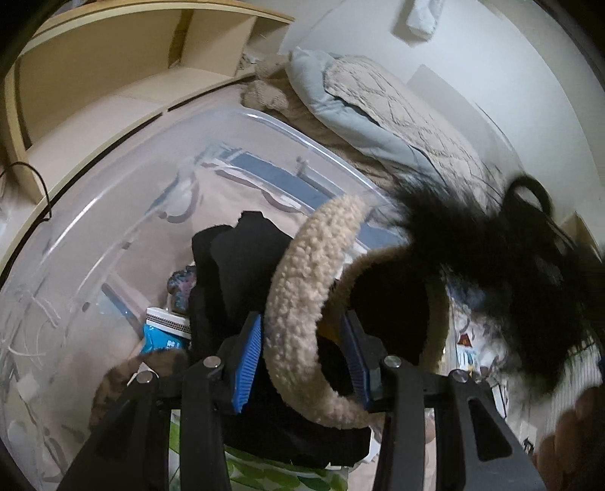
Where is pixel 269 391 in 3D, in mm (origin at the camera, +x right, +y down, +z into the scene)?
(-21, 87, 133)

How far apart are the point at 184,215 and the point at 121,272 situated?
123 mm

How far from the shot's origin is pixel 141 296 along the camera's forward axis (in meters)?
0.22

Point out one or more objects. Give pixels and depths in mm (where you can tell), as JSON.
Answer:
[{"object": "cream fleece headband", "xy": [299, 302], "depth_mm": 109}, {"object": "clear plastic bin", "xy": [114, 233]}]

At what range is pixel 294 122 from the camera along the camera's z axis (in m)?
0.57

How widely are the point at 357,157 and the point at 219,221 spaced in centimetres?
45.7

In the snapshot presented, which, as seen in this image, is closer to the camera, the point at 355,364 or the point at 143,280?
the point at 355,364

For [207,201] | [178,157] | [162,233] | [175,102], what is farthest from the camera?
[175,102]

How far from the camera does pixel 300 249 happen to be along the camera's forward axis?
0.379ft

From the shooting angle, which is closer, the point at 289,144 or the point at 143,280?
the point at 143,280

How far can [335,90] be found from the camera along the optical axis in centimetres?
49.7

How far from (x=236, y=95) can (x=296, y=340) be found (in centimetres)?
74.3

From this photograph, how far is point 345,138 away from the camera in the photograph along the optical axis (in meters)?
0.55

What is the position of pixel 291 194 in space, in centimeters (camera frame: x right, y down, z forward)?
(-1.6, -11.7, 41.5)

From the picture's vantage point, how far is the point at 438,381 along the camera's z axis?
0.218 ft

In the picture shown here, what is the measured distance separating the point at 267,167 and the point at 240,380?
42.7 centimetres

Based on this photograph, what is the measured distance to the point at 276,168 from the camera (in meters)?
0.44

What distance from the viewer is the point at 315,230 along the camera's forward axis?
11.8 cm
